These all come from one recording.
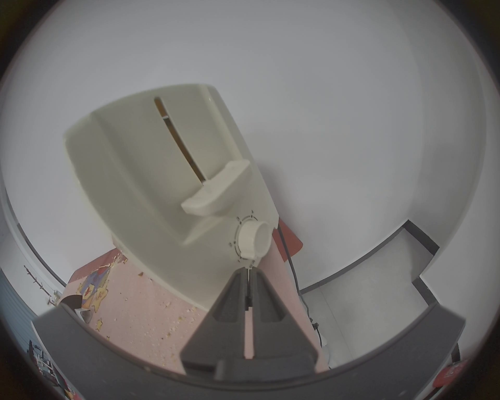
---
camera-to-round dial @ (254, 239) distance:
92 millimeters
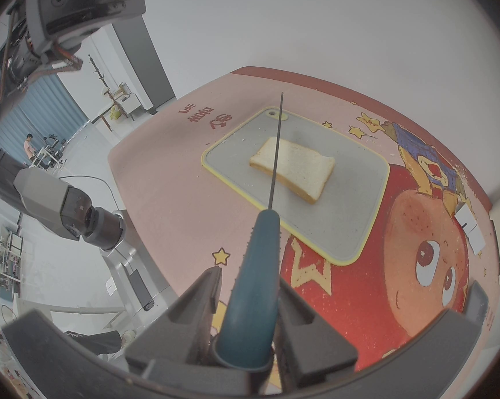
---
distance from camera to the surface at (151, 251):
169 millimeters
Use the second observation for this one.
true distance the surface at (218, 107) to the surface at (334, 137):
264 millimeters
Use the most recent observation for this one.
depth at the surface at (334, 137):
226 millimeters
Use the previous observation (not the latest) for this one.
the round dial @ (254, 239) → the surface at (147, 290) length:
192 millimeters
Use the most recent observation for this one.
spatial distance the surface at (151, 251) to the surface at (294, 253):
180 millimeters
